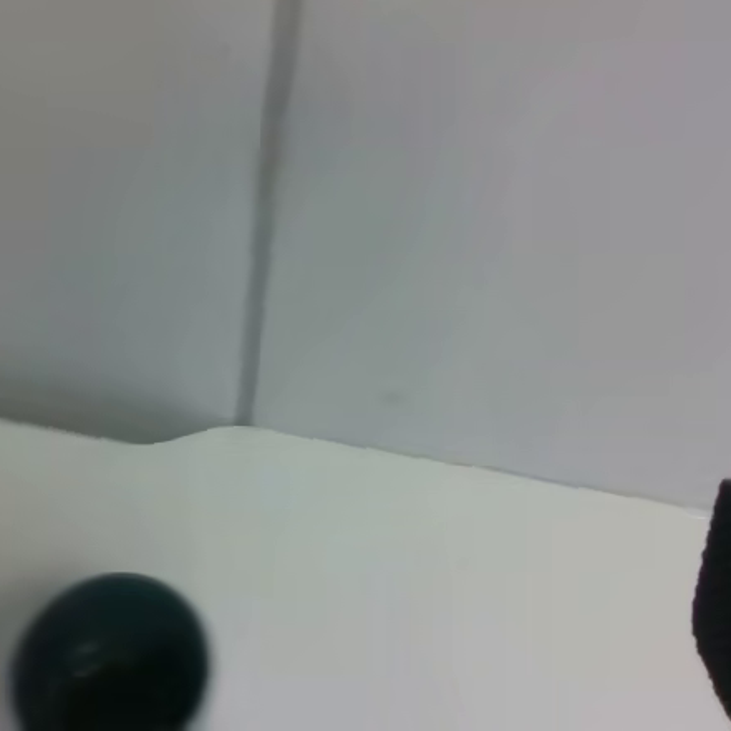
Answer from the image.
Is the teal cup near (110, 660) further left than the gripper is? yes
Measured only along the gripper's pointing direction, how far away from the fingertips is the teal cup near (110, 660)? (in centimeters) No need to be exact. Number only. 21
